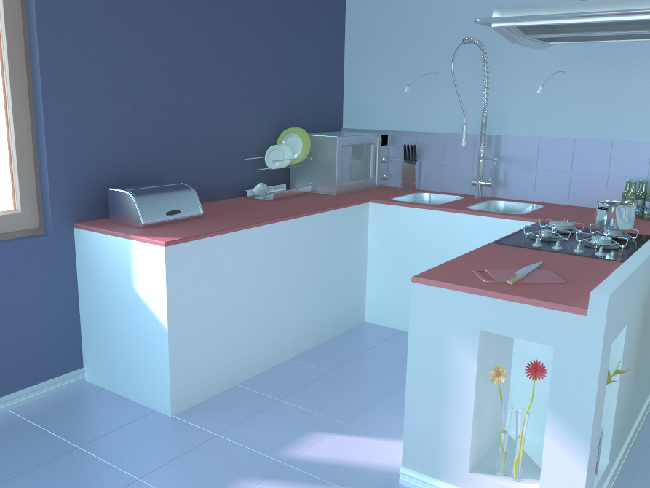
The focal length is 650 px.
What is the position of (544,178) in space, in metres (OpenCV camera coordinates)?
(1.27, -0.38, 3.74)

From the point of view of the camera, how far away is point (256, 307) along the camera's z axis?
306 centimetres

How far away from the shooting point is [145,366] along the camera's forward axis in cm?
274

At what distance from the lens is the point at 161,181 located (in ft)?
10.7

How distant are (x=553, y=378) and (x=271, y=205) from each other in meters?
1.94

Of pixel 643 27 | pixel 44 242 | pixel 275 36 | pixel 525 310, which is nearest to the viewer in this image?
pixel 525 310

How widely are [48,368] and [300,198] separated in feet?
5.33

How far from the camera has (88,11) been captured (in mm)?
2789

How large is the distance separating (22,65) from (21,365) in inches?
49.4

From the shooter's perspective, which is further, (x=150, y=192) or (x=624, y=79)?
(x=624, y=79)

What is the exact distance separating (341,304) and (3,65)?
6.75 feet

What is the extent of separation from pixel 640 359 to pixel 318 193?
2.08 metres

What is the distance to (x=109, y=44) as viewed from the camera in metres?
2.90

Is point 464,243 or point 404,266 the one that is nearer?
point 464,243

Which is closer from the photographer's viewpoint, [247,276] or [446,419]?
[446,419]

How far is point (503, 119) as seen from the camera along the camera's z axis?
3.84m

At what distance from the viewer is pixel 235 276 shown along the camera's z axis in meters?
2.90

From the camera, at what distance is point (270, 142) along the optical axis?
3892 millimetres

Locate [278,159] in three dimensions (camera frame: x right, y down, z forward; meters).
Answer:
(-0.27, -0.49, 3.71)

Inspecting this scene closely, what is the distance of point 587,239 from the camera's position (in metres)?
2.66

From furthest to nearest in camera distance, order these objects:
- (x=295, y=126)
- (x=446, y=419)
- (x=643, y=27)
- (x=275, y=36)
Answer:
1. (x=295, y=126)
2. (x=275, y=36)
3. (x=643, y=27)
4. (x=446, y=419)

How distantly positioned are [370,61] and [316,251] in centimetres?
157

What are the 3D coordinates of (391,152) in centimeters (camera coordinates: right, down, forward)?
(44, -61, 429)
